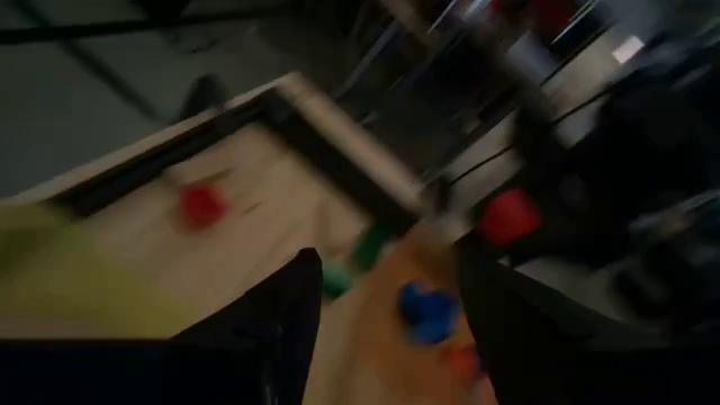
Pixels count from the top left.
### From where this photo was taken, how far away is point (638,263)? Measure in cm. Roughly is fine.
26 cm

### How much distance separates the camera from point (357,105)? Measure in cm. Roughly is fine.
275 cm

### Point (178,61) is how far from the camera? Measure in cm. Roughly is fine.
182 cm

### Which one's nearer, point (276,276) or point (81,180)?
point (276,276)

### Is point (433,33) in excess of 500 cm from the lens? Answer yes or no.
no

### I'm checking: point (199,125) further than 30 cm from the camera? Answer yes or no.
yes

